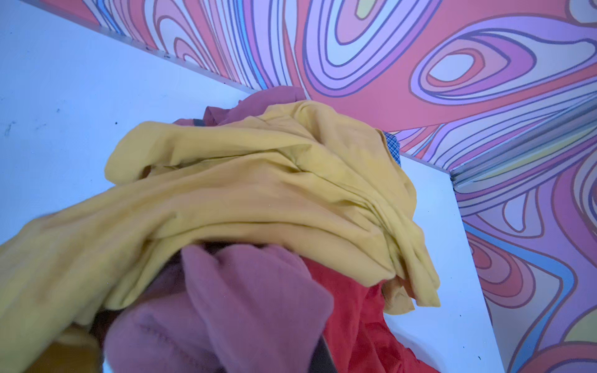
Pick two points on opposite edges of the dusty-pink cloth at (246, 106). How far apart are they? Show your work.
Physical size ≈ 18.0 cm
Endpoints: (203, 120), (303, 89)
Apparent size = sqrt((303 - 203)^2 + (120 - 89)^2) = 105 px
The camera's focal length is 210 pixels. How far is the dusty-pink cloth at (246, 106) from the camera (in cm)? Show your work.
Depth = focal length * physical size / apparent size = 210 * 18.0 / 105 = 36.0 cm
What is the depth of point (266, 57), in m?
0.404
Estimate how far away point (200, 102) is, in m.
0.377
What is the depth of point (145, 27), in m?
0.387
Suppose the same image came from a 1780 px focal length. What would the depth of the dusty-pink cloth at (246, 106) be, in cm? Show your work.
Depth = focal length * physical size / apparent size = 1780 * 18.0 / 105 = 305.1 cm
